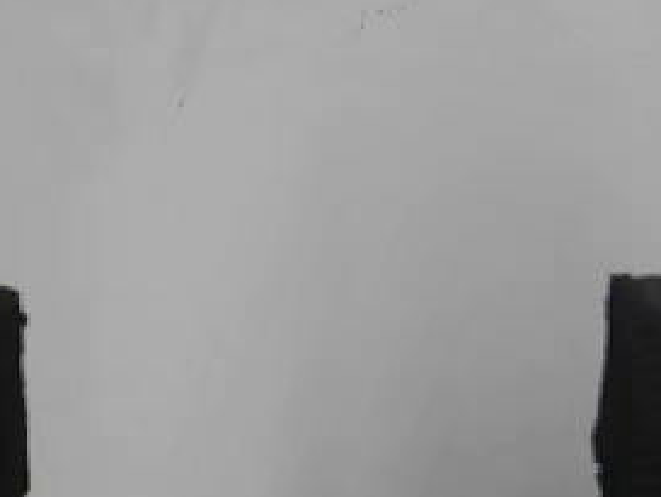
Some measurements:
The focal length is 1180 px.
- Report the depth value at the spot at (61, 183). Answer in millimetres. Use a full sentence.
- The distance from the camera to the spot at (61, 183) is 412 mm.
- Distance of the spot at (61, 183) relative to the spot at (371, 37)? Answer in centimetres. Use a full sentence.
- distance from the spot at (371, 37) to the spot at (61, 183) is roughly 12.7 cm
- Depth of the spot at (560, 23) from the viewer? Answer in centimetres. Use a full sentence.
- The range from the camera to the spot at (560, 23) is 44.6 cm.
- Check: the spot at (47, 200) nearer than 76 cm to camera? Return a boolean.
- True
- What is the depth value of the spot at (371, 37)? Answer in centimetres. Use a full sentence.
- The spot at (371, 37) lies at roughly 44.4 cm from the camera.
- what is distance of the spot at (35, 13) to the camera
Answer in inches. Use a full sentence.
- The spot at (35, 13) lies at roughly 17.8 in from the camera.
